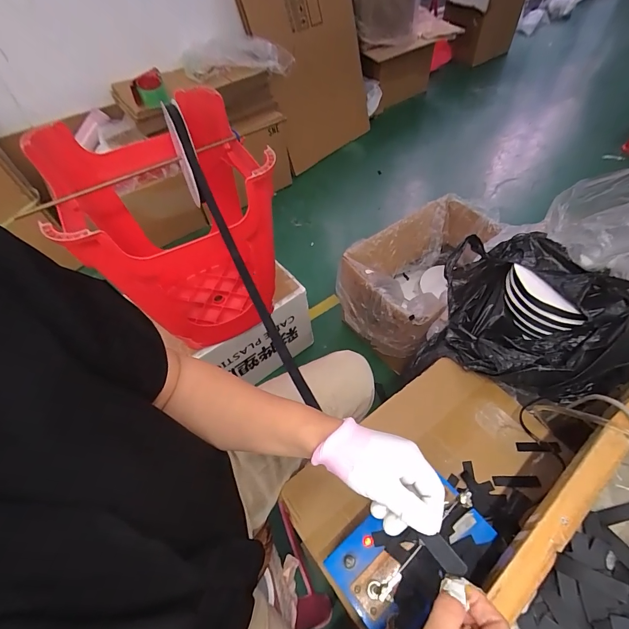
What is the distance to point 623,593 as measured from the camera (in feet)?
0.93

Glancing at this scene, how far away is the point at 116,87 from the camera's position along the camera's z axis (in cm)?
141.5

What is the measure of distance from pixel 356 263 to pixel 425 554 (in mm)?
806

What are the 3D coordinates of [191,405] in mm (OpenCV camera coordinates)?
(-119, 90, 348)

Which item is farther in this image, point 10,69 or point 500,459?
point 10,69

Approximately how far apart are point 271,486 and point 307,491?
0.207ft

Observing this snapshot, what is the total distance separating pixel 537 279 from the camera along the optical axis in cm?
63.9

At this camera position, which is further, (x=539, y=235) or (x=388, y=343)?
(x=388, y=343)

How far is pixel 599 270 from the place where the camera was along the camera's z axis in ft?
1.91

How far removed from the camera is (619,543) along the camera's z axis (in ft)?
1.00

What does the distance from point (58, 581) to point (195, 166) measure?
64.6cm

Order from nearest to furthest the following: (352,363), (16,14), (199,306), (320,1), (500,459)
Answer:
(500,459) → (352,363) → (199,306) → (16,14) → (320,1)

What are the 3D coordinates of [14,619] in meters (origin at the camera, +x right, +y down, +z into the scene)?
(-0.129, 0.133, 0.155)

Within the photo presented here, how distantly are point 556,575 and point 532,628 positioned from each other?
53mm

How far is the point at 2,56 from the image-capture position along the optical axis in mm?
1227

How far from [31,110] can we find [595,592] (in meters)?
1.89

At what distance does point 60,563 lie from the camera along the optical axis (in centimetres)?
17.6

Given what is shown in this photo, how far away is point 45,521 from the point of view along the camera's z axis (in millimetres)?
177

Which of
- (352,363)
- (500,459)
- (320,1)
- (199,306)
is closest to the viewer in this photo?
(500,459)

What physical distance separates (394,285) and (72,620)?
1.04 m

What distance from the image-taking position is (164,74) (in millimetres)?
1475

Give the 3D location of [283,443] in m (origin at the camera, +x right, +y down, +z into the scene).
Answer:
(-0.029, 0.129, 0.342)

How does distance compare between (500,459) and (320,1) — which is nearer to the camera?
(500,459)
